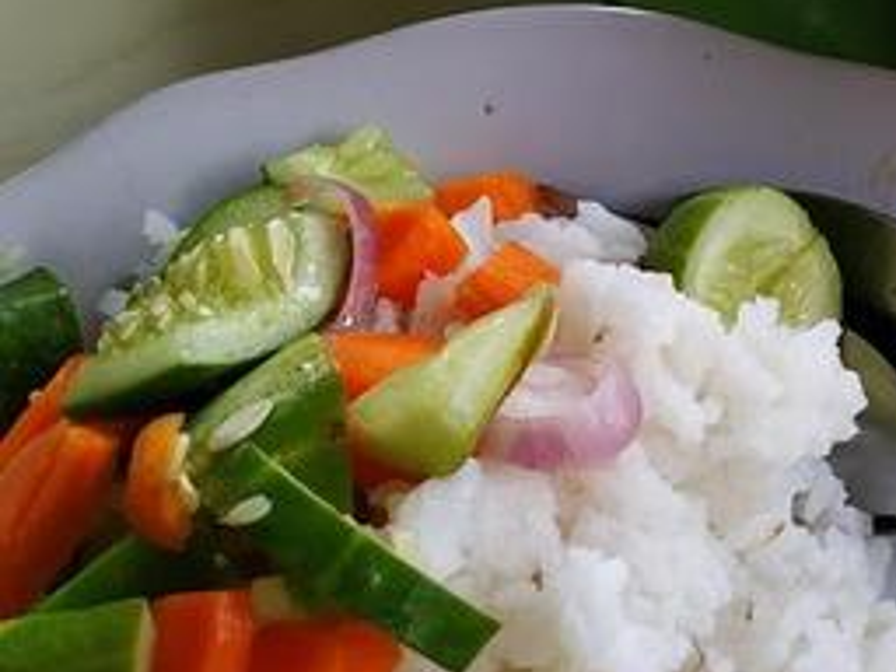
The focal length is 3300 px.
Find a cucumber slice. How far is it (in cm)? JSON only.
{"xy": [337, 558], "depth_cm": 42.6}
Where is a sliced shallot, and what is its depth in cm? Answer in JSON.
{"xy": [565, 414], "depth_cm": 46.2}
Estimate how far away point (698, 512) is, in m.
0.472
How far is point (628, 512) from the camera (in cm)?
46.1
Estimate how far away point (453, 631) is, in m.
0.429
